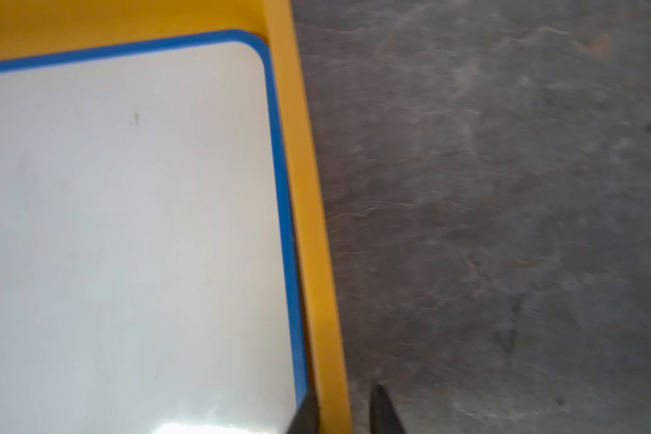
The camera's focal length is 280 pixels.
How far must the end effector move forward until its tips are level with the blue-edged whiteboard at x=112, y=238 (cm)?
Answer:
6.9
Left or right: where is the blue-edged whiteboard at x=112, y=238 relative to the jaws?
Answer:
left
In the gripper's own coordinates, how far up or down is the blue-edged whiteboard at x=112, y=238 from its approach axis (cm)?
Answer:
2.6 up
